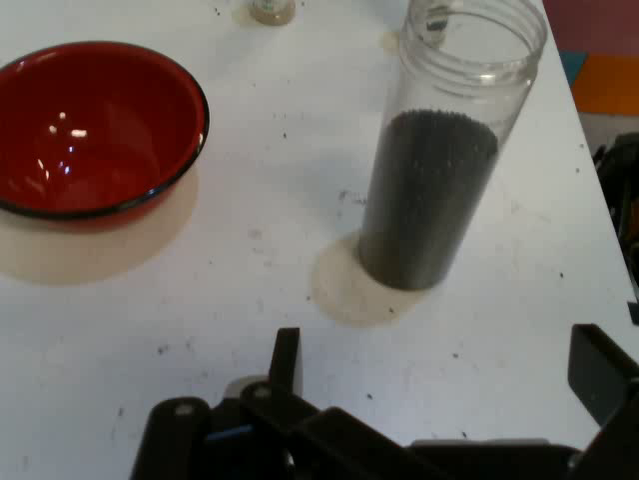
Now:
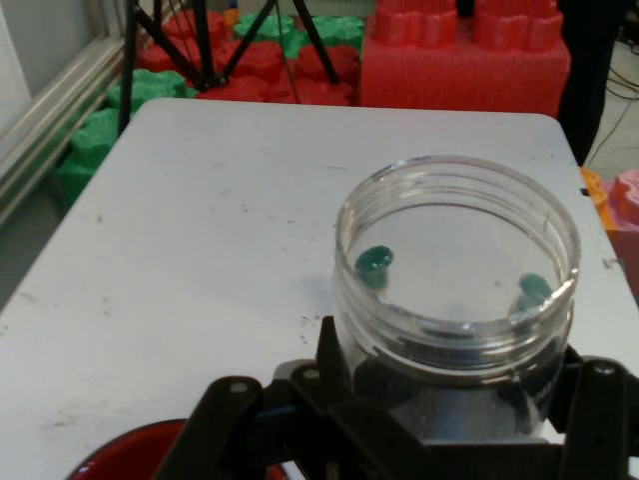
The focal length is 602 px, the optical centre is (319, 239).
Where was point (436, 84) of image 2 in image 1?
out of view
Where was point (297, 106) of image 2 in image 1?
out of view
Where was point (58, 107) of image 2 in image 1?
out of view
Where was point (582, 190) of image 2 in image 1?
out of view
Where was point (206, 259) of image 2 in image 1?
out of view
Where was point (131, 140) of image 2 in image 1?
out of view
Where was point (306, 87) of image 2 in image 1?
out of view
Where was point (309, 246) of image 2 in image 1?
out of view
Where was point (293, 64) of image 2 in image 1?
out of view
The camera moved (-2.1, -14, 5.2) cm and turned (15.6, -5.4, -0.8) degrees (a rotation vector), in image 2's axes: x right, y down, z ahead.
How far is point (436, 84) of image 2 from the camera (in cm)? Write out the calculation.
In image 1: out of view, so can't triangulate
Estimated depth ≈ 89.8 cm
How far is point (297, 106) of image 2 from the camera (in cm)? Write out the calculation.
In image 1: out of view, so can't triangulate
Estimated depth ≈ 88.5 cm
